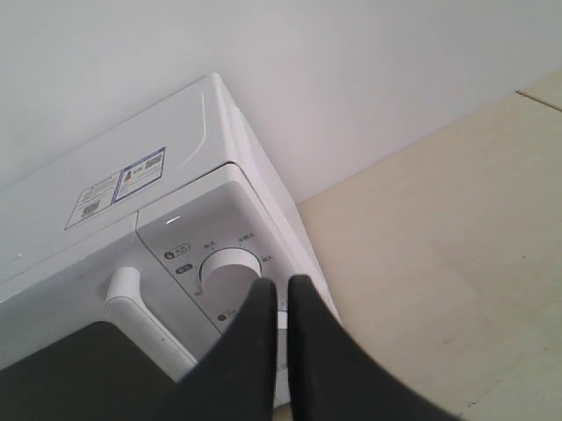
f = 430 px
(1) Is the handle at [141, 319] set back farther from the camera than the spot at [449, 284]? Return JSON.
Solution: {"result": false}
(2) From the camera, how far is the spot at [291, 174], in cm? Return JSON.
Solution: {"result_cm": 68.1}
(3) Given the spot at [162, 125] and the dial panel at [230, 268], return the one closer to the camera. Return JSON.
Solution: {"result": "dial panel at [230, 268]"}
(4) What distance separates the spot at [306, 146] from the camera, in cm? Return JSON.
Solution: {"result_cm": 65.8}
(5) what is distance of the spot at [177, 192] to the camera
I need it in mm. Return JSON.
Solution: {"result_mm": 316}
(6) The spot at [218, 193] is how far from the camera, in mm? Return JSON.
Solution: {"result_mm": 298}
